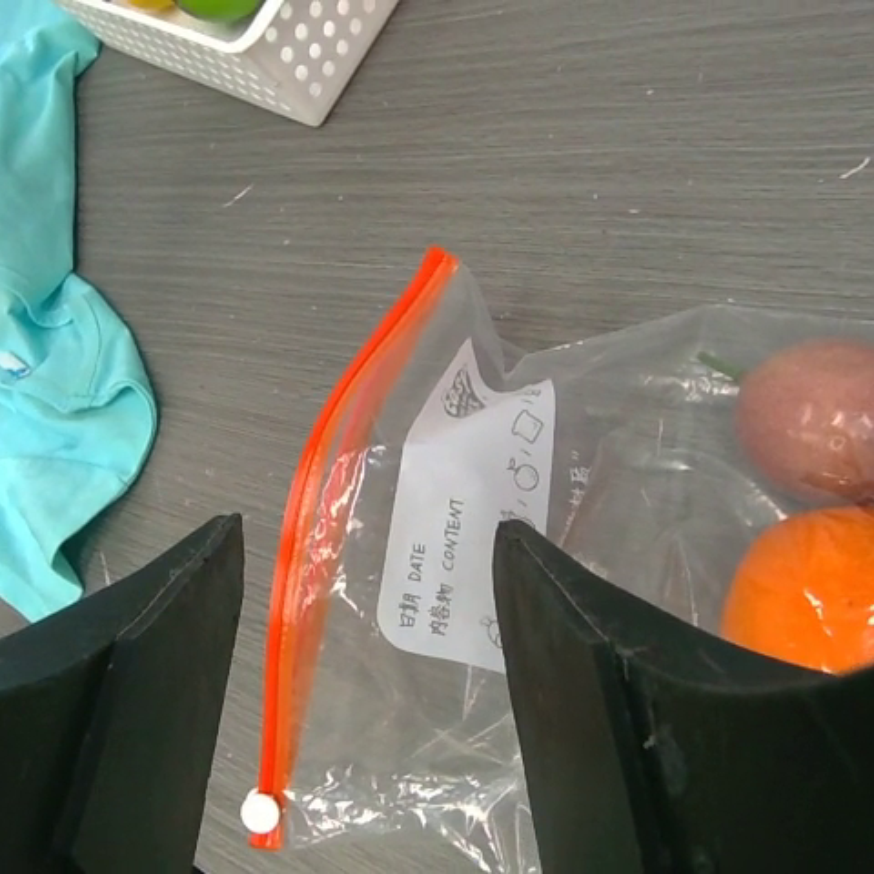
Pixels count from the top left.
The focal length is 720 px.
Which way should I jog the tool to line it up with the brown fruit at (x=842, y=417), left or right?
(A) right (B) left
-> (A)
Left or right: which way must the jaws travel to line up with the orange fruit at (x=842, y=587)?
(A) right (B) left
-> (A)
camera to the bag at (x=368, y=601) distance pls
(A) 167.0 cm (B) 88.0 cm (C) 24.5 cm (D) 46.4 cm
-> (C)
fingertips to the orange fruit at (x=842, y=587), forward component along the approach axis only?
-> 1.9 cm.
